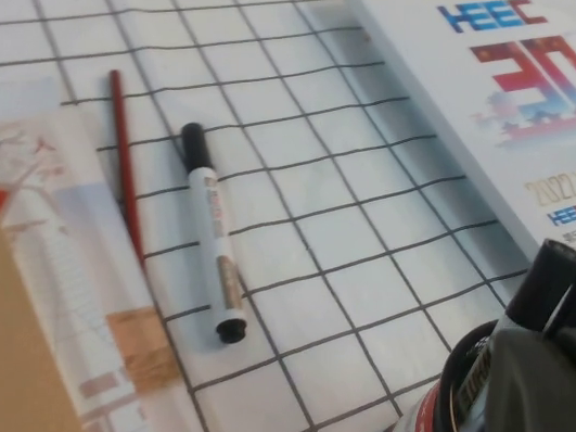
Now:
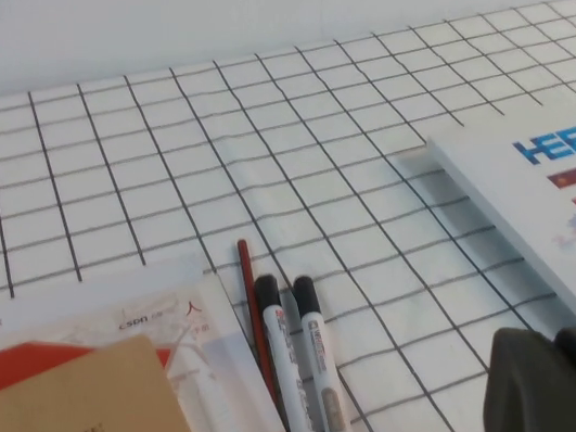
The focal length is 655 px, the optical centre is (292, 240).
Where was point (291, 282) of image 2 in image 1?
[174, 130]
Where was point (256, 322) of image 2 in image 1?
[127, 173]
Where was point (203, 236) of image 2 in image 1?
[64, 59]
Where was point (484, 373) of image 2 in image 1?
[384, 255]
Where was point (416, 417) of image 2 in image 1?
[308, 298]
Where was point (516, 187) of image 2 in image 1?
[438, 55]
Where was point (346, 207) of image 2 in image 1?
[245, 53]
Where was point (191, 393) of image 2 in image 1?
[35, 248]
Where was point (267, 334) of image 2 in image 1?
[139, 189]
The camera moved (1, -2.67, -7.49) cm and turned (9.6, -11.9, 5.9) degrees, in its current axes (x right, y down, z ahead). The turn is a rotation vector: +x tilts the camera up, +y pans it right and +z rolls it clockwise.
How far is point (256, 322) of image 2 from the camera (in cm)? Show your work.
Match in image 1: (127, 173)
Lens distortion: small
Corrected for the turn = (127, 173) rotated by (-9.6, 11.9, -5.9) degrees = (266, 293)
Shift in y = 293 - 322 = -29 px
Pixels from centre = 293 - 240 = 53 px
Depth = (focal length * move down - pixels from centre * move ahead) / shift = (655 * (-2.67) - 53 * (-7.49)) / (-29) = (-1748.85 - (-396.97)) / (-29) = -1351.88 / (-29) = 46.6 cm
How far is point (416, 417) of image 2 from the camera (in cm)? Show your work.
Match in image 1: (308, 298)
Lens distortion: small
Corrected for the turn = (308, 298) rotated by (-9.6, 11.9, -5.9) degrees = (462, 406)
Shift in x = 462 - 416 = 46 px
Pixels from centre = 462 - 292 = 170 px
Depth = (focal length * move right - pixels from centre * move ahead) / shift = (655 * 1 - 170 * (-7.49)) / 46 = (655 - (-1273.3)) / 46 = 1928.3 / 46 = 41.9 cm
